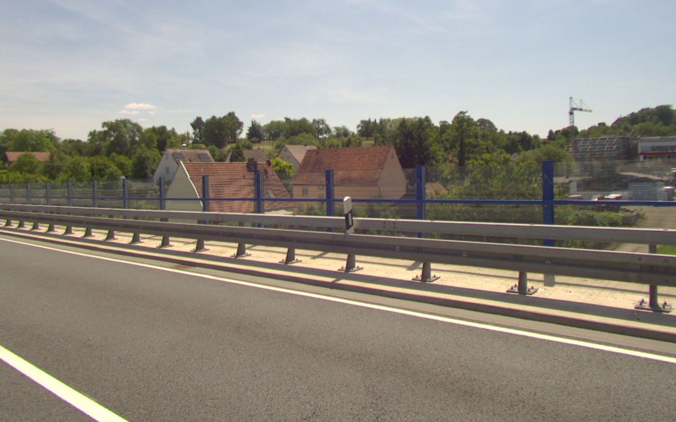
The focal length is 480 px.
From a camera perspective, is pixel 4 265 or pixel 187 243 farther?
pixel 187 243

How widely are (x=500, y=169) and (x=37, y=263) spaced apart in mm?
35758

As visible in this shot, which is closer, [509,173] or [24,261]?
[24,261]

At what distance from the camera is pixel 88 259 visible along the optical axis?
412 inches

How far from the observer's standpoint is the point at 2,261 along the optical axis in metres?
10.1

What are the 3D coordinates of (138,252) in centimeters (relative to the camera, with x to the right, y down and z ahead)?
(-447, 91, 1062)

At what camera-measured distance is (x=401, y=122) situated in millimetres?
79741

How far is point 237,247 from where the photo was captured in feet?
30.9

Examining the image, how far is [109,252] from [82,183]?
69.1 m

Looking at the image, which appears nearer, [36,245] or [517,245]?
[517,245]

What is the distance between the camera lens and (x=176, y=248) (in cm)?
1069

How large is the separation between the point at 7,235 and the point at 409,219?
1446cm

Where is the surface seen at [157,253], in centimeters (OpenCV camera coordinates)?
(-387, 89, 1021)

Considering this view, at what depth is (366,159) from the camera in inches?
2728

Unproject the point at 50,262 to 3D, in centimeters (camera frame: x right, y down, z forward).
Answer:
(-615, 108, 1002)

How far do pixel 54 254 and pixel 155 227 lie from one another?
2.64 metres

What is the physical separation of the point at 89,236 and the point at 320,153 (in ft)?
206

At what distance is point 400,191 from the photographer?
71.1m

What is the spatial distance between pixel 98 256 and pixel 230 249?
316 centimetres

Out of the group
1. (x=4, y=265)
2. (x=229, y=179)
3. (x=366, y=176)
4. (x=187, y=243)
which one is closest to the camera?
(x=4, y=265)

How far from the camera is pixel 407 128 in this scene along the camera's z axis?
254 feet

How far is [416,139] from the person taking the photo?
76354mm

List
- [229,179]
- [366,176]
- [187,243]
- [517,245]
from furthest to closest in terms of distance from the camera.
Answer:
1. [366,176]
2. [229,179]
3. [187,243]
4. [517,245]
